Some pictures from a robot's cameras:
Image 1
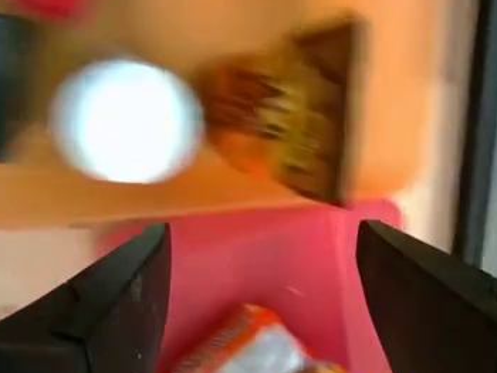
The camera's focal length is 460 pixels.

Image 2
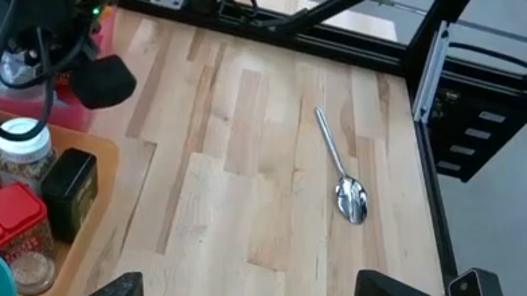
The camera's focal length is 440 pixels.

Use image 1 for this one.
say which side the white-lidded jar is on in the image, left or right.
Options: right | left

left

